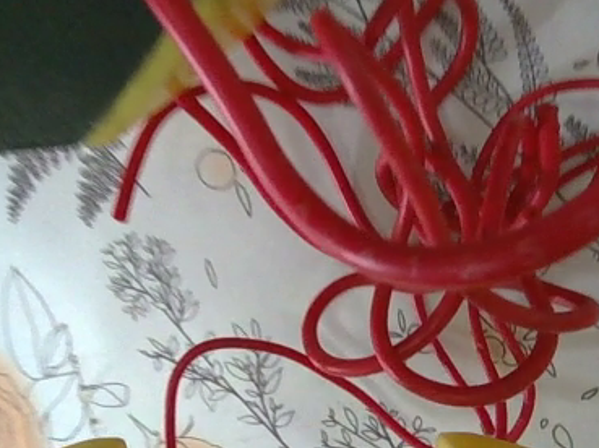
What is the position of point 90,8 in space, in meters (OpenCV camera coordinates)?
(-0.022, -0.022, 0.064)

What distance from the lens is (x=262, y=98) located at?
0.123 meters

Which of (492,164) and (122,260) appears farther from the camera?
(122,260)

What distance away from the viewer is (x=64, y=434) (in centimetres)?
14.3

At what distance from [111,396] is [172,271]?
1.29 inches

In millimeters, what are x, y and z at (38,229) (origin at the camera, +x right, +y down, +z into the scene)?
(-59, 1, 139)

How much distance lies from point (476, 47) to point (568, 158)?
25 millimetres

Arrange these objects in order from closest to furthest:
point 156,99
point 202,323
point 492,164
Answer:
point 156,99
point 492,164
point 202,323

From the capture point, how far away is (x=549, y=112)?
0.111 meters

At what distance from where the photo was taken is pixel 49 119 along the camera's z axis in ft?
0.263

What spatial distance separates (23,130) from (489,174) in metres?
0.073

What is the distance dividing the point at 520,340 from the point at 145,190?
0.080 m

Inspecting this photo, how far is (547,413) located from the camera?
0.117m

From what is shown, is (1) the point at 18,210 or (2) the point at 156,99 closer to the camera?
(2) the point at 156,99

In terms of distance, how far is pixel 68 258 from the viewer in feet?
0.453

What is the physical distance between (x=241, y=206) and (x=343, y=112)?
28 mm

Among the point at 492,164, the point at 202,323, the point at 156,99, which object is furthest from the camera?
the point at 202,323

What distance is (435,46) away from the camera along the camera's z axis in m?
0.116

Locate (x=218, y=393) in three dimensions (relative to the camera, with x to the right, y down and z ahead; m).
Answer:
(-0.017, 0.036, 0.133)

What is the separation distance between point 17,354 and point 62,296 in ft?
0.063

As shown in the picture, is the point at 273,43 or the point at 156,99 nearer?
the point at 156,99

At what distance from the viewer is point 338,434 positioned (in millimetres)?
127

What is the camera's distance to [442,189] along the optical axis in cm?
11.8
